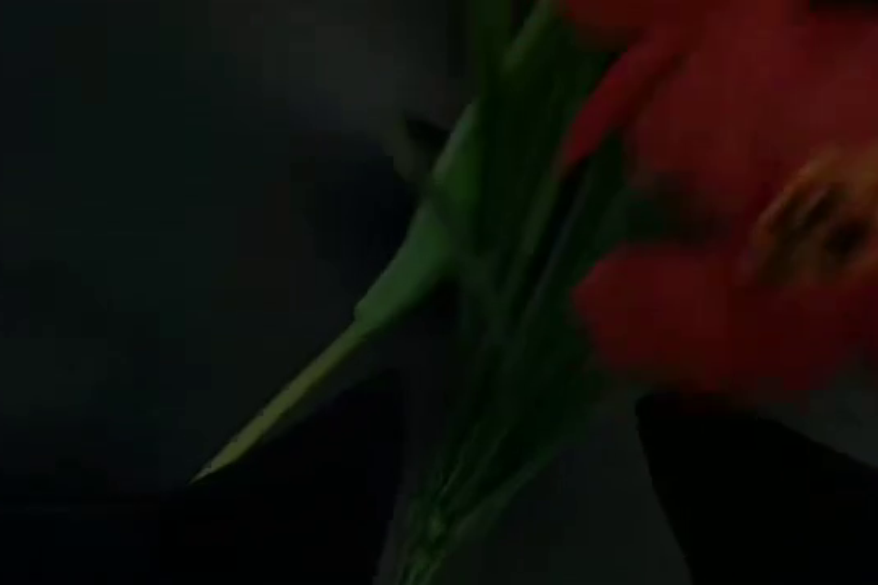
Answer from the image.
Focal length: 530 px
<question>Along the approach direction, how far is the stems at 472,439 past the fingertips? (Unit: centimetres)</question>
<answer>It's 0.6 centimetres.</answer>
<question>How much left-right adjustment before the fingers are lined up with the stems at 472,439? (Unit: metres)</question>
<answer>0.012 metres to the left or so.</answer>
